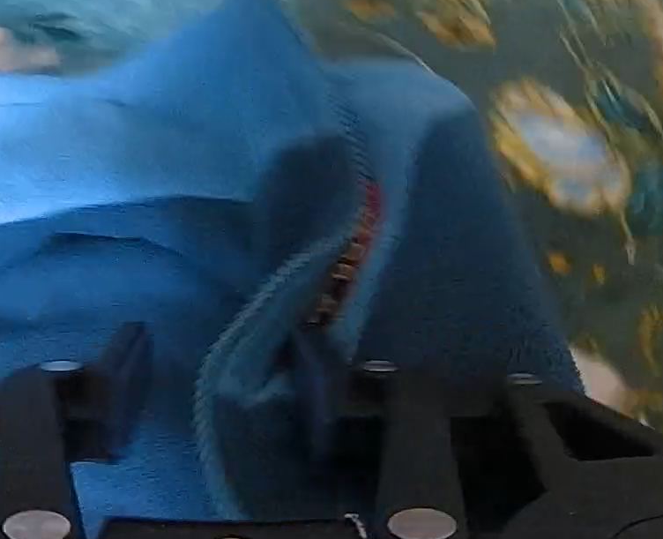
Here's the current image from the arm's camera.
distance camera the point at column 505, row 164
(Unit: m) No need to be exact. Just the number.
0.32
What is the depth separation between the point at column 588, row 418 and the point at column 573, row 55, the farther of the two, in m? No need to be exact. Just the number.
0.29
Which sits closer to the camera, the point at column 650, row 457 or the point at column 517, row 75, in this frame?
point at column 650, row 457
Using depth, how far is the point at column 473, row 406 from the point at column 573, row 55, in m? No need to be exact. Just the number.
0.34
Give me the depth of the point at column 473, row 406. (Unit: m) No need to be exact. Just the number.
0.09
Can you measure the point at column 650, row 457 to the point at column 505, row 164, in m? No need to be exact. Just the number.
0.26
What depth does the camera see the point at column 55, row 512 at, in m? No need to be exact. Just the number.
0.06
